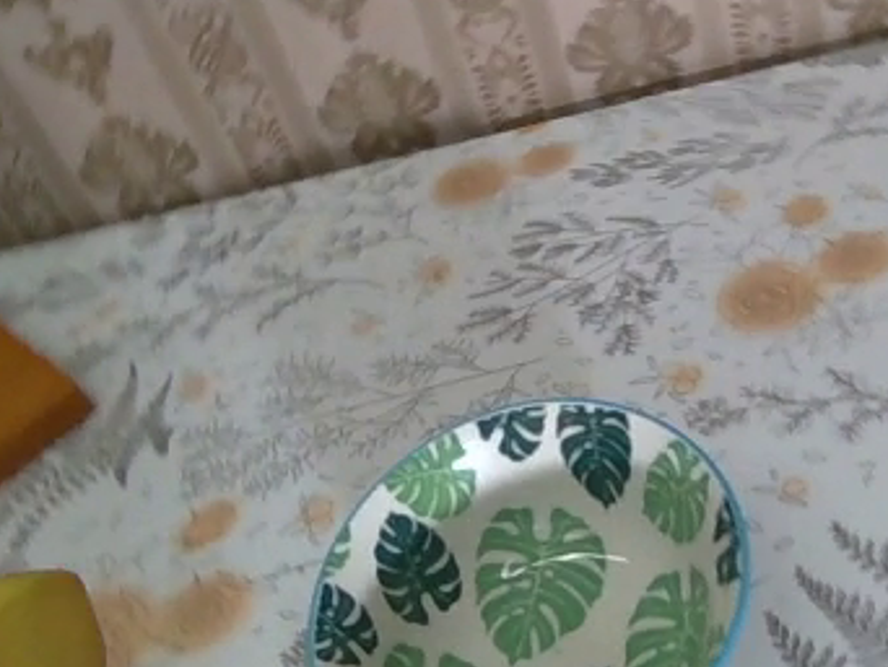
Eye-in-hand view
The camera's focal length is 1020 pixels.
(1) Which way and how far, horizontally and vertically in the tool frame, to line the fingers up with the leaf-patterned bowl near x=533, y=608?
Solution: It's 0.018 meters to the left and 0.168 meters down.
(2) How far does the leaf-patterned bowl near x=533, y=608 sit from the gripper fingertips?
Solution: About 0.237 meters from the leaf-patterned bowl.
